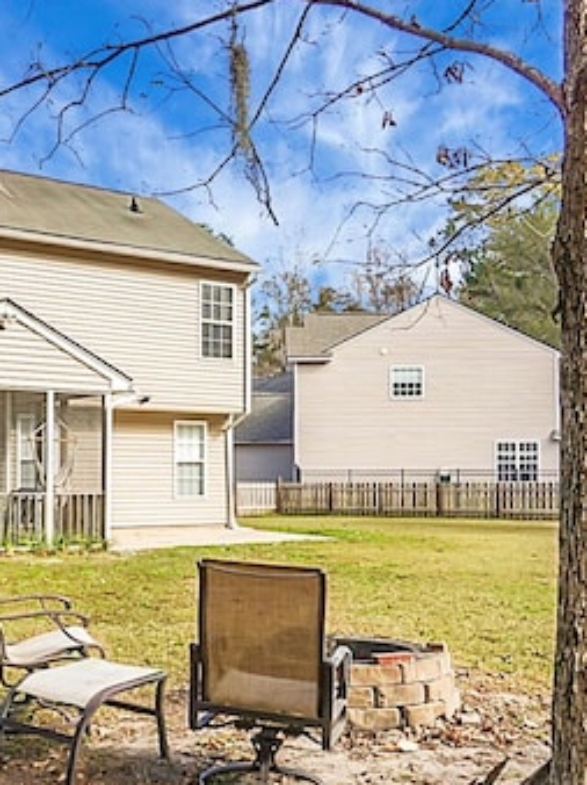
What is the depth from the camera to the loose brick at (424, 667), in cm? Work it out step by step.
Edge pixels: (402, 667), (451, 665)
Real size across the line of sight ~ 27.8 cm
Size in pixels = sqrt((451 - 402)**2 + (667 - 665)**2) = 49 px
Focal length ~ 930 px
Depth = focal length * real size / size in pixels = 930 * 27.8 / 49 = 527.6 cm
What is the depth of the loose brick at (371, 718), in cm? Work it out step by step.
Edge pixels: (347, 721), (403, 719)
Real size across the line of sight ~ 30.0 cm
Size in pixels = sqrt((403 - 347)**2 + (721 - 719)**2) = 56 px
Depth = focal length * real size / size in pixels = 930 * 30.0 / 56 = 498.2 cm
